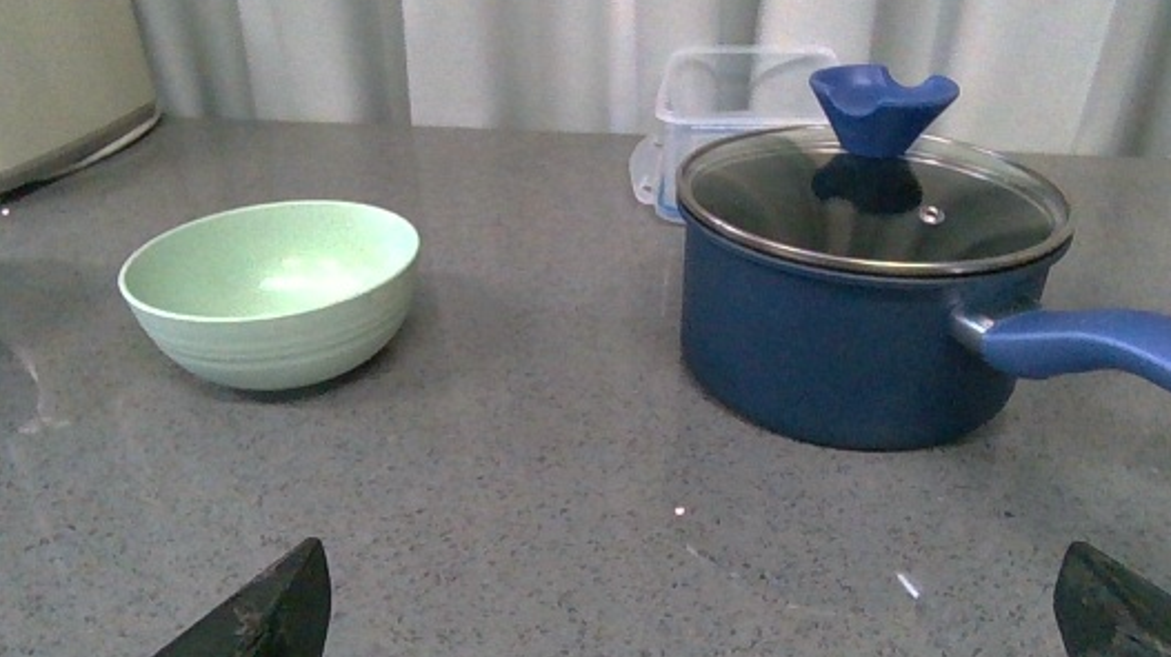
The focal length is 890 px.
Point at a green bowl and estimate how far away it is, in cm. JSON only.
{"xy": [229, 294], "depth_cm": 45.7}
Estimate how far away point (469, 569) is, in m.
0.317
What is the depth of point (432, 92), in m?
0.787
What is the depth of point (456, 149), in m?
0.741
